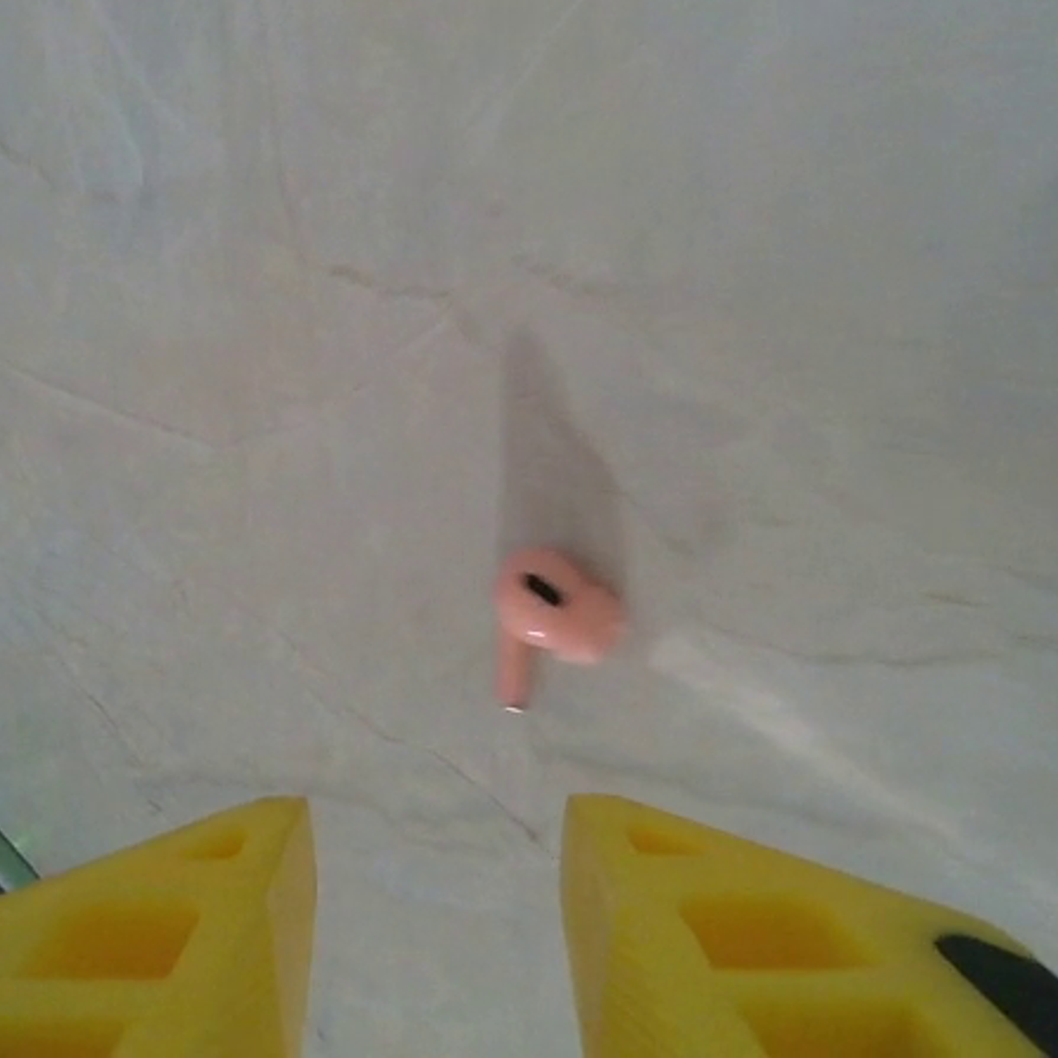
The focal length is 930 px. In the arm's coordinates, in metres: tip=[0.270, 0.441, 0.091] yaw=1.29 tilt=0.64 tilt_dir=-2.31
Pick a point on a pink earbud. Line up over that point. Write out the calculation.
Pink earbud: at (559, 609)
Spot straight below the gripper: (684, 631)
Offset right in the picture ≈ -0.019 m
Offset up in the picture ≈ 0.003 m
Picture right, in the arm's axes = (cos(yaw), sin(yaw)) = (cos(1.29), sin(1.29)) = (0.277, 0.961)
Picture up, in the arm's axes = (-sin(yaw), cos(yaw)) = (-0.961, 0.277)
Move = offset right × picture right + offset up × picture up = -0.019 × (0.277, 0.961) + 0.003 × (-0.961, 0.277) = (-0.008, -0.017) m
Target = tip + move = (0.270, 0.441) + (-0.008, -0.017) = (0.262, 0.424) m
Distance to move = √((-0.008)² + (-0.017)²) = 0.019 m
Lined up to begin with (within 0.02 m)? 0.019 < 0.02, so yes
